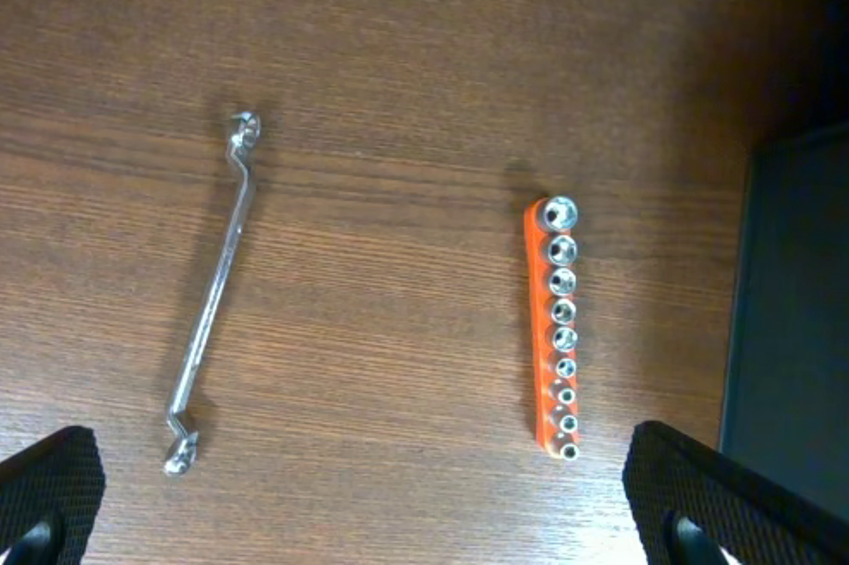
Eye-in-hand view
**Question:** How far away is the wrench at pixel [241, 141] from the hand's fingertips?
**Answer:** About 0.184 m.

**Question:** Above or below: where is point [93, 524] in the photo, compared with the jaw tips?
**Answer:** Below.

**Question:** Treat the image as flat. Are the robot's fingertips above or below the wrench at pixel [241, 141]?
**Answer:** Below.

